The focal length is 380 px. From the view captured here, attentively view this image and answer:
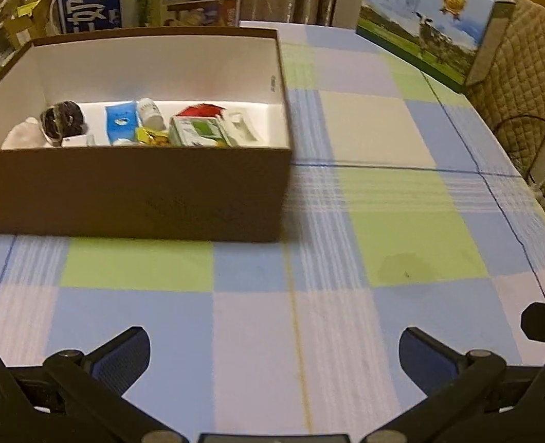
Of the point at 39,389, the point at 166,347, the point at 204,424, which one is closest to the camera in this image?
the point at 39,389

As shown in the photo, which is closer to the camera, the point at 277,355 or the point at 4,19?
the point at 277,355

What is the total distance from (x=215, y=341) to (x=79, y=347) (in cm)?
11.7

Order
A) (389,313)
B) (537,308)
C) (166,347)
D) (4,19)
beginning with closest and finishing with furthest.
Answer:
(537,308)
(166,347)
(389,313)
(4,19)

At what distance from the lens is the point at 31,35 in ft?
2.993

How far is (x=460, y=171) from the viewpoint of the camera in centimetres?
48.9

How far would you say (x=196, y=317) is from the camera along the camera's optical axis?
12.32 inches

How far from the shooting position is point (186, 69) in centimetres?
47.4

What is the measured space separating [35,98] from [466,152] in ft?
2.067

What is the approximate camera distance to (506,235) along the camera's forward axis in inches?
16.34

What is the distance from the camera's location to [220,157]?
11.35 inches

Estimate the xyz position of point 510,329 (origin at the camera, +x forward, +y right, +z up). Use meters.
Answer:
(0.327, 0.244, -0.108)

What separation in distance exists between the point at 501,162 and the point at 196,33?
1.572ft

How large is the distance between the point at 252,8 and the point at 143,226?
1.524 meters

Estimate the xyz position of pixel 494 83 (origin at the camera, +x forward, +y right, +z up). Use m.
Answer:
(0.794, 0.549, 0.348)

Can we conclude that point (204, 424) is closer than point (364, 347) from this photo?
Yes

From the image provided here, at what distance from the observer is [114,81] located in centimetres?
47.7

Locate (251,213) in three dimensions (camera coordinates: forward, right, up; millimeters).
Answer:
(340, -18, 7)

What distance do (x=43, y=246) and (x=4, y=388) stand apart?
325 millimetres

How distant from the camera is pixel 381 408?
0.271 meters

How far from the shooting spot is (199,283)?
1.101 feet

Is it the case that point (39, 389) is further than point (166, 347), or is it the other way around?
point (166, 347)

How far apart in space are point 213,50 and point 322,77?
216mm
